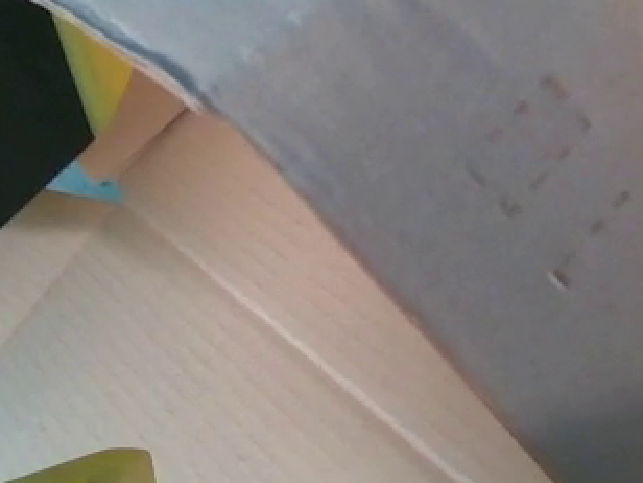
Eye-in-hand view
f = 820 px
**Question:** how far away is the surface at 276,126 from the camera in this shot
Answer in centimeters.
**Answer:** 5.6

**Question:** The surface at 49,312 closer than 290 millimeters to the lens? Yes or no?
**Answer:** yes

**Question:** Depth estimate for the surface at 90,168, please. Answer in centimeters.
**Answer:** 20.9

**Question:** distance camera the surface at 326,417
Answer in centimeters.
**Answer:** 17.9

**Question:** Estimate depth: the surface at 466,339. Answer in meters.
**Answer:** 0.059

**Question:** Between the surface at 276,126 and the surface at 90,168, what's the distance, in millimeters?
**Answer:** 163

